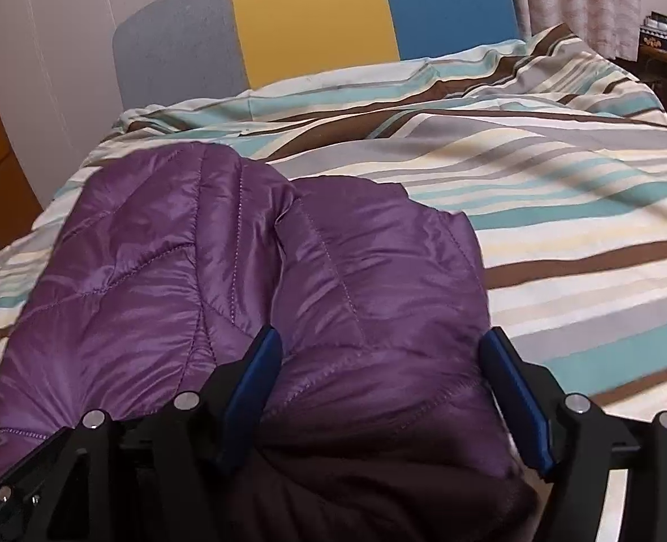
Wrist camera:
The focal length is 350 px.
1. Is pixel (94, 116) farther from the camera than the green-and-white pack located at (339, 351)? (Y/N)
There isn't a green-and-white pack in this view.
2. What's the straight distance from pixel (255, 367) over to pixel (295, 479)?
Around 0.038 m.
3. Give a pixel on the jacket, and its distance along the optical axis in m.
(182, 265), 0.140 m
